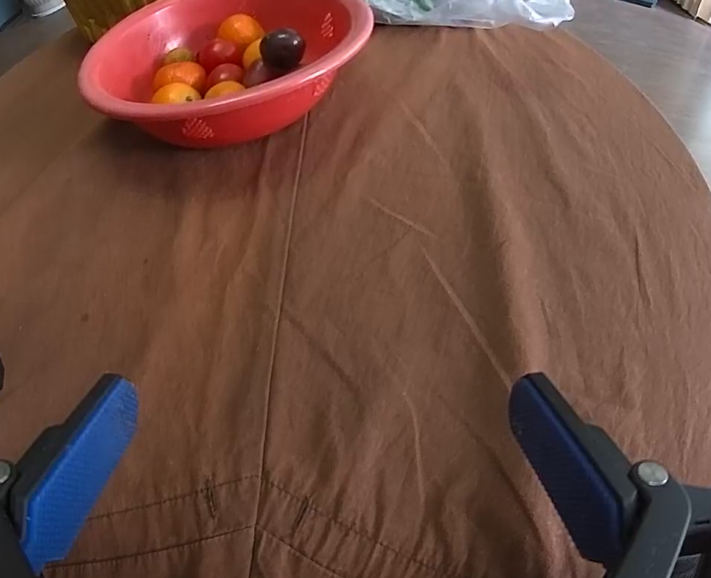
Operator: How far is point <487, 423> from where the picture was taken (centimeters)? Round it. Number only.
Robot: 18
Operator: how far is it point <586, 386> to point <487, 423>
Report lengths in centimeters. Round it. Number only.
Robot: 5
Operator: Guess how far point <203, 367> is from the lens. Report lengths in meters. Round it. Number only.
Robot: 0.19
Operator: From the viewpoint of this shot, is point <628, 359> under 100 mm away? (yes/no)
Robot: no
